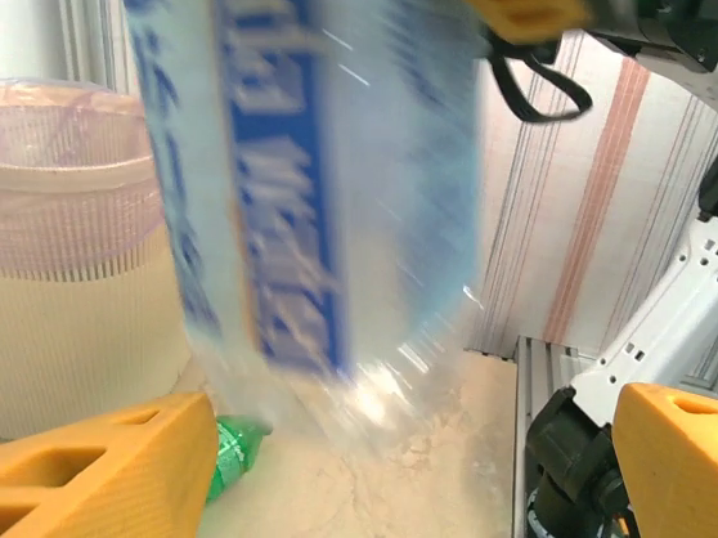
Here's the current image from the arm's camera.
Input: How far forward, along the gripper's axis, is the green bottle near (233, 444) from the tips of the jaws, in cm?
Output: 25.3cm
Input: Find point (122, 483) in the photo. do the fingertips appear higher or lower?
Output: Higher
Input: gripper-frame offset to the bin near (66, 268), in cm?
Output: Left 27.4cm / down 13.2cm / forward 27.0cm
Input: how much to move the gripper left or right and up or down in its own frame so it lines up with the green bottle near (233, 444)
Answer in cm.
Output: Left 16.2cm / down 30.9cm
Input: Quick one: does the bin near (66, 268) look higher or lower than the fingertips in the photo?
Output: Higher
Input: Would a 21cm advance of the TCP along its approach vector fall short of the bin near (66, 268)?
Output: Yes
